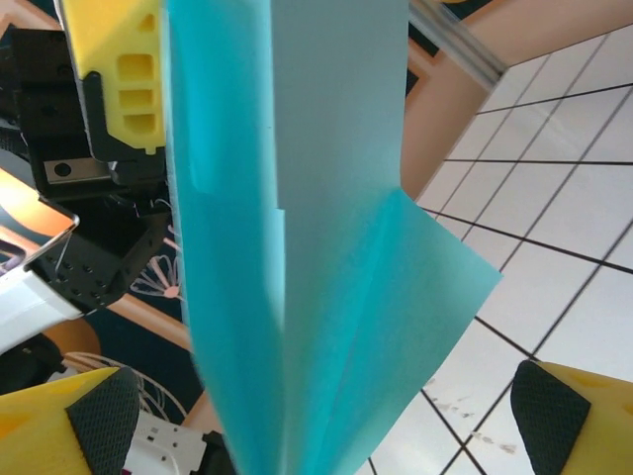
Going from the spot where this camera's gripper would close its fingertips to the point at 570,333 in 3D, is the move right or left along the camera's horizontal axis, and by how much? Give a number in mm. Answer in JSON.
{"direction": "right", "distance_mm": 207}

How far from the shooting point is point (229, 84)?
84mm

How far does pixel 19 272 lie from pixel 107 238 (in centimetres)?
7.9

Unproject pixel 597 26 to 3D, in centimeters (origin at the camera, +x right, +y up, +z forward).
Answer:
(37.6, 28.7, 51.7)

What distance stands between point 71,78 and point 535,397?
0.636 feet

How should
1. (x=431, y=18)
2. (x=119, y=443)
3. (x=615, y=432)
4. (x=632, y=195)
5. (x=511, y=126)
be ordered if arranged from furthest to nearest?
1. (x=431, y=18)
2. (x=511, y=126)
3. (x=632, y=195)
4. (x=119, y=443)
5. (x=615, y=432)

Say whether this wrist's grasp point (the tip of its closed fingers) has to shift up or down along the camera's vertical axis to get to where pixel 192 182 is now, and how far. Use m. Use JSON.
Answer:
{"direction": "up", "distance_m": 0.048}

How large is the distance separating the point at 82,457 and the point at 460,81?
0.836m

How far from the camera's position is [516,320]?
1.224 ft

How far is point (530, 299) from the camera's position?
1.222ft

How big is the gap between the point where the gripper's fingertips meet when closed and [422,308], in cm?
3.4

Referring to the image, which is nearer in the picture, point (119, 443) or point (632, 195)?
point (119, 443)

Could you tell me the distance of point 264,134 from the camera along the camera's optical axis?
84mm

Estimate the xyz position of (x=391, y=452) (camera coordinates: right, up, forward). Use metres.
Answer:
(0.080, -0.226, 0.416)

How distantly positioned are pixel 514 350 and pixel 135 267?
1.091 ft

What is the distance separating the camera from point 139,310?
73.9 cm

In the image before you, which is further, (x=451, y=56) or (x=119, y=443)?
(x=451, y=56)

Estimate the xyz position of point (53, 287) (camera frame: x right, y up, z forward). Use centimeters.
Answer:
(-18.5, -3.2, 27.2)

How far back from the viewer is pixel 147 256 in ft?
0.975

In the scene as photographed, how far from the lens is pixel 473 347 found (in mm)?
401

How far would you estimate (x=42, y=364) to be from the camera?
37.0cm

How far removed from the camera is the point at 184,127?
87 millimetres

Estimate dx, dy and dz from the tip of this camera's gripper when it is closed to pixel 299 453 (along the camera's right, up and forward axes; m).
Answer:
(-0.006, -0.019, 0.004)

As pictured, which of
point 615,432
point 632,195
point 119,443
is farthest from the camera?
point 632,195

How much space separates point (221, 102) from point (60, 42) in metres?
0.124

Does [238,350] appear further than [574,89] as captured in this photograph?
No

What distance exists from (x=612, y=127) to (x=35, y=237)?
89.7 centimetres
